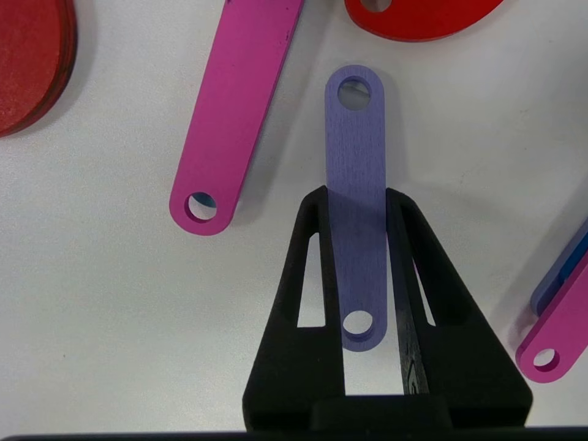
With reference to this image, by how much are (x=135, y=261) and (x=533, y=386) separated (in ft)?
0.52

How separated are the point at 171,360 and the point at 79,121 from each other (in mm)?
89

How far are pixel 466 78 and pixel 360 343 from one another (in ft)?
0.30

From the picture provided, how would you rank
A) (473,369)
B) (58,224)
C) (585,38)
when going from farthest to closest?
1. (58,224)
2. (585,38)
3. (473,369)

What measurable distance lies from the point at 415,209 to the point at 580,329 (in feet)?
0.27

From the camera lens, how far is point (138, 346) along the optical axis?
0.493ft

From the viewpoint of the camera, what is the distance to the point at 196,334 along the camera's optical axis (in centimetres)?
14.8

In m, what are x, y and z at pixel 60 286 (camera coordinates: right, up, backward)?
(-0.081, -0.023, -0.145)

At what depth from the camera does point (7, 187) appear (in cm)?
13.6

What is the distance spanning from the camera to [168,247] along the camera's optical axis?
0.458 feet

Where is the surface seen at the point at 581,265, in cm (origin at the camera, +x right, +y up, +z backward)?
(9.7, -1.5, -12.5)

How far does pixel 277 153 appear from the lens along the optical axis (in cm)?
13.0

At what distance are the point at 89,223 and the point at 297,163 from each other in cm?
7.3

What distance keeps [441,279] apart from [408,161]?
0.163 ft

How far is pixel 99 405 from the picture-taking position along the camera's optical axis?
15.7 cm

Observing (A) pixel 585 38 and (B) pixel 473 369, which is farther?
(A) pixel 585 38

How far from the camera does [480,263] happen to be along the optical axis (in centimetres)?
13.6

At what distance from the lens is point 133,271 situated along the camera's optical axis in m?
0.14

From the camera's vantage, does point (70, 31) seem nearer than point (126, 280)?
Yes

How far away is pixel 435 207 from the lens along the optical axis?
0.432 ft

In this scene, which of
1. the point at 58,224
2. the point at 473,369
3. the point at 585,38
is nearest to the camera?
the point at 473,369

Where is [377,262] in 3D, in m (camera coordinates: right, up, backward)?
(0.026, -0.013, -0.120)
